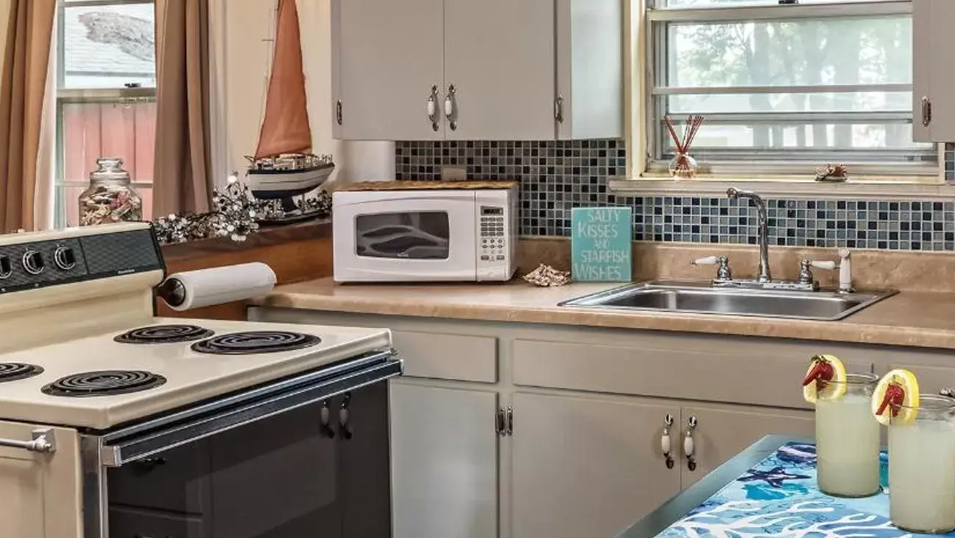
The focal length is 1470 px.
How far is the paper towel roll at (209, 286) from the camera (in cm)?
340.4
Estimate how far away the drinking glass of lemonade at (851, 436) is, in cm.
185.1
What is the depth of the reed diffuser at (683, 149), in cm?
408.2
